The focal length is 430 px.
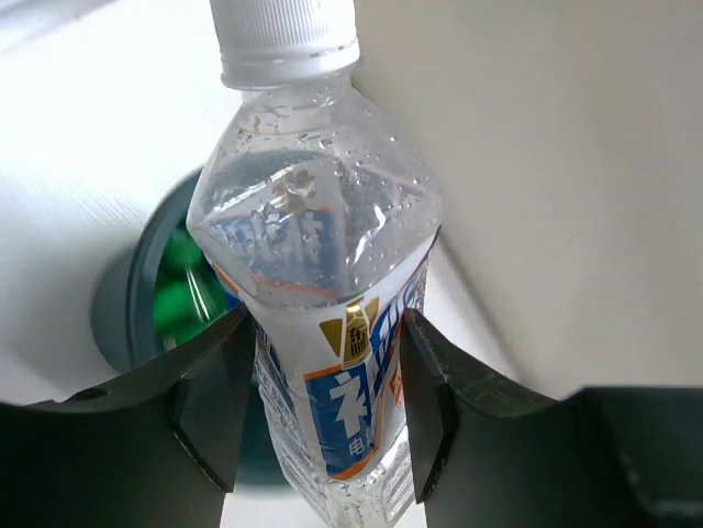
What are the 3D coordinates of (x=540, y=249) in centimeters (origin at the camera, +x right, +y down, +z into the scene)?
(33.0, -3.2, 71.5)

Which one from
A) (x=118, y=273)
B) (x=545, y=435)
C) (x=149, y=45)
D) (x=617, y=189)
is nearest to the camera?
(x=545, y=435)

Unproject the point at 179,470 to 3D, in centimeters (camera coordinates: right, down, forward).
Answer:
(-3.1, 3.8, 8.0)

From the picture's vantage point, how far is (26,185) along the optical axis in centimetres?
39.2

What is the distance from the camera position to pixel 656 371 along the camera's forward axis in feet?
2.519

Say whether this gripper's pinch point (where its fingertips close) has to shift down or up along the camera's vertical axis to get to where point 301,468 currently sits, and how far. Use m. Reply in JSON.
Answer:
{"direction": "down", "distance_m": 0.049}

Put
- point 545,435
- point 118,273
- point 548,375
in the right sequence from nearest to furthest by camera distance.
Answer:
point 545,435, point 118,273, point 548,375

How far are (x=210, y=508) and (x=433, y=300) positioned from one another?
70.1 centimetres

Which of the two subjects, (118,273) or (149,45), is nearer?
(118,273)

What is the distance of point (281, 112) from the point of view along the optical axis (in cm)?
11.8

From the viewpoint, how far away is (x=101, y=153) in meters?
0.436

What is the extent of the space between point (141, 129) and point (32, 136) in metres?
0.101

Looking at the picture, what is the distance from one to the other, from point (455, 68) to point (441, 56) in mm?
25

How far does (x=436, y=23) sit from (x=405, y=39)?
49 millimetres

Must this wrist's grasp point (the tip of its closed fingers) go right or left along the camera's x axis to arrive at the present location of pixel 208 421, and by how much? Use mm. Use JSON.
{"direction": "left", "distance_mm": 25}

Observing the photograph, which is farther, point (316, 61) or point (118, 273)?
point (118, 273)

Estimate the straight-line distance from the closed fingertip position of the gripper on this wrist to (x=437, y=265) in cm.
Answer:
66.3

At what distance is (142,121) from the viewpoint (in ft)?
1.523

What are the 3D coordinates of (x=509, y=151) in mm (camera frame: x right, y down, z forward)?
(240, -169, 620)

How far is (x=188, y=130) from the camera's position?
0.498m

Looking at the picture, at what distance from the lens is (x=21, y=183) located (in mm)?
390

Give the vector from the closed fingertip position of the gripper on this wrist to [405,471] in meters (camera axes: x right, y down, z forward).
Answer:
(0.030, 0.061, 0.016)

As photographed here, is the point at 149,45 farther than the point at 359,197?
Yes

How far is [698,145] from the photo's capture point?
48.7cm

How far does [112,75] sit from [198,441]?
48.0cm

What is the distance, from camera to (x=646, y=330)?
715mm

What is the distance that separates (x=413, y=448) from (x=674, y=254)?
2.157ft
